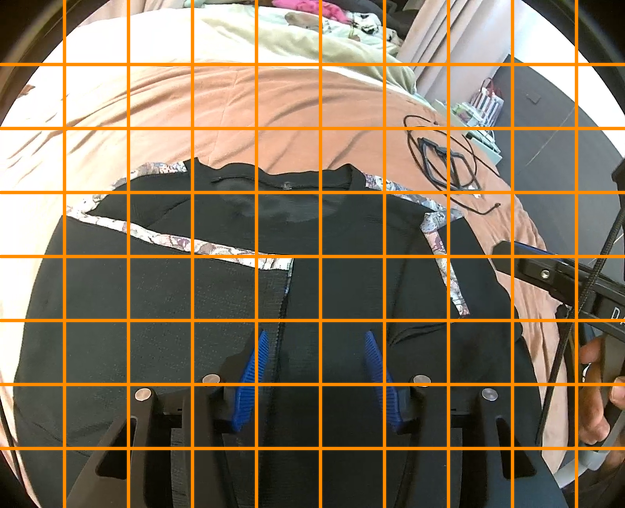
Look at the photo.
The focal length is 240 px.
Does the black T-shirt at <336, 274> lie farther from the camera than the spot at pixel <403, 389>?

Yes

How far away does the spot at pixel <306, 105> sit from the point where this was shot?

30.9 cm

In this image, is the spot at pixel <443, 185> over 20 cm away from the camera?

Yes

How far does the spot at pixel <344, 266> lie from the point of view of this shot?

20.2 cm

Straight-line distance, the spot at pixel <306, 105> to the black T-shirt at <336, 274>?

28.5 cm

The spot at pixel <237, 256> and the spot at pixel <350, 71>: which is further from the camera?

The spot at pixel <350, 71>

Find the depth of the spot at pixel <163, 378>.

11.7 cm

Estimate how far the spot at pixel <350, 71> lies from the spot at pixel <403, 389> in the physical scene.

81.1 cm

